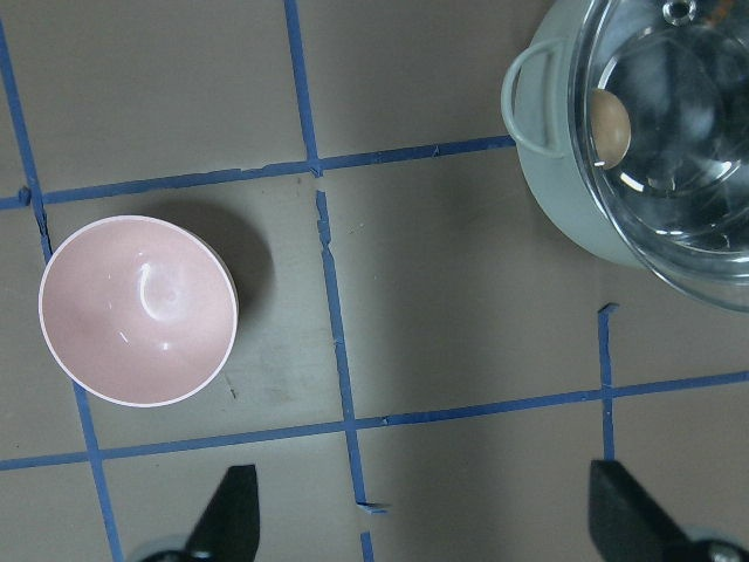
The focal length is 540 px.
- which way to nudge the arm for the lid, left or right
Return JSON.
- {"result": "right"}
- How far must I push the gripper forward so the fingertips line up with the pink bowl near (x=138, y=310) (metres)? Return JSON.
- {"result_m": 0.306}
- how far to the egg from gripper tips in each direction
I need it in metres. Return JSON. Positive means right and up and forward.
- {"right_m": 0.150, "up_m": 0.148, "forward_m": 0.241}
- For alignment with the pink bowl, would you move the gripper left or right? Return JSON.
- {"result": "left"}
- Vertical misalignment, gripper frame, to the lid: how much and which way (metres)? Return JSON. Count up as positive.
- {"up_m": 0.199}
